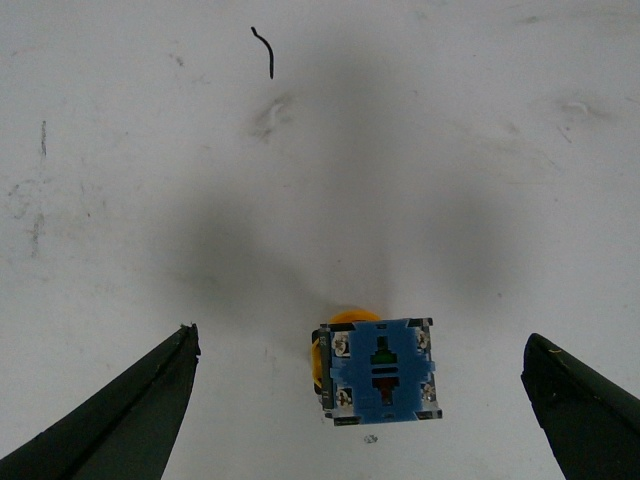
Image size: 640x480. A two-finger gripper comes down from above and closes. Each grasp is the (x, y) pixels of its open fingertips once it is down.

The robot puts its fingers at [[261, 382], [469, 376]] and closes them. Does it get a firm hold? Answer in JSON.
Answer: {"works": true}

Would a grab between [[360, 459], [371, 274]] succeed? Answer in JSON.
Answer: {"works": true}

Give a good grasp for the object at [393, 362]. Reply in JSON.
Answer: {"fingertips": [[287, 365], [442, 359]]}

